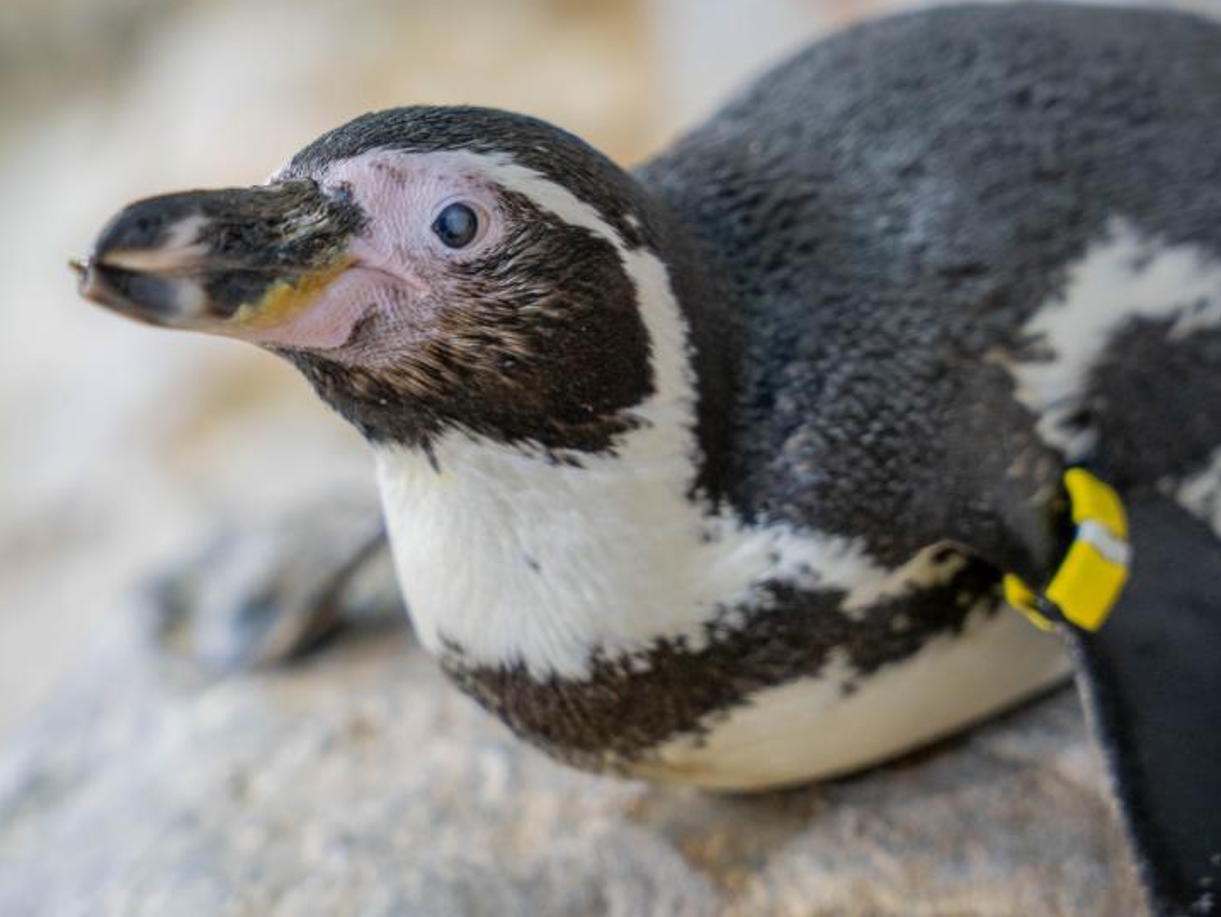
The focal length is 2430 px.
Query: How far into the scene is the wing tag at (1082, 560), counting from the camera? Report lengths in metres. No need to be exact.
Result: 0.52 metres
